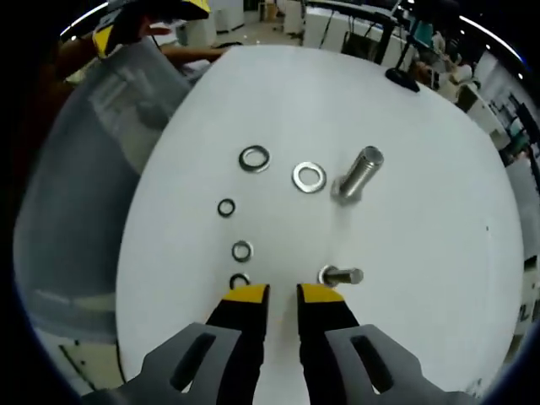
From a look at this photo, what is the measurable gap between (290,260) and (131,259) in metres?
0.175

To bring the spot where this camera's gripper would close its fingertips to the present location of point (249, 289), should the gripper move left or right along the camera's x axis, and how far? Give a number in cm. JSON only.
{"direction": "left", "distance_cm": 1.9}

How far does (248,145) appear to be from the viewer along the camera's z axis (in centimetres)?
19.6

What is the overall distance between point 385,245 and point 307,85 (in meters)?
0.268

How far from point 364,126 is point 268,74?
19.7cm

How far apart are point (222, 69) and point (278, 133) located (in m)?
0.244

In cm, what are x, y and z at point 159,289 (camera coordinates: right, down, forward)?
(-11.6, 8.3, 13.6)

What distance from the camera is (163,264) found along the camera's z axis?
0.478 feet

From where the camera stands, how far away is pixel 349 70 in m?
0.289

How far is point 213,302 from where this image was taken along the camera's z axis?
135mm

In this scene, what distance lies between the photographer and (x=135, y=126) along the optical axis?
20.3cm

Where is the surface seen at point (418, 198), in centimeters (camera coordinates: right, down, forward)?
(17.9, -1.0, 17.2)

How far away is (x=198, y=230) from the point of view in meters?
0.159

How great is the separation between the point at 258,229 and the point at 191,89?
0.303 meters

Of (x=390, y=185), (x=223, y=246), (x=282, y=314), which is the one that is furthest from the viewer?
(x=390, y=185)

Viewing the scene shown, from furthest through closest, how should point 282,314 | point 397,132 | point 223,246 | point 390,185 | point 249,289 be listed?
point 397,132 → point 390,185 → point 223,246 → point 282,314 → point 249,289

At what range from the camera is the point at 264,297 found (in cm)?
8.8

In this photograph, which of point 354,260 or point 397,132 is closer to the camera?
point 354,260

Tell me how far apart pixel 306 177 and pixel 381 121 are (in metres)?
0.175

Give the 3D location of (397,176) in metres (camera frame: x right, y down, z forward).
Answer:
(0.151, -0.037, 0.183)

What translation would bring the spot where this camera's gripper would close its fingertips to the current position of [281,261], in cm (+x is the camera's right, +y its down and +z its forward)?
(0.0, -1.5, 2.4)

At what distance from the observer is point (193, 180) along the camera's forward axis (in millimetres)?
180

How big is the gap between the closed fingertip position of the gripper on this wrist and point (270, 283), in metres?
0.019

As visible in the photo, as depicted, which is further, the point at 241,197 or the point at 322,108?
the point at 322,108

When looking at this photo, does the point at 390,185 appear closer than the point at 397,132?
Yes

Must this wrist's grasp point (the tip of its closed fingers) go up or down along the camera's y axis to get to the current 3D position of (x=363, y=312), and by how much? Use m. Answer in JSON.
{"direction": "down", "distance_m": 0.036}

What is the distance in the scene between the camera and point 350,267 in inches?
5.75
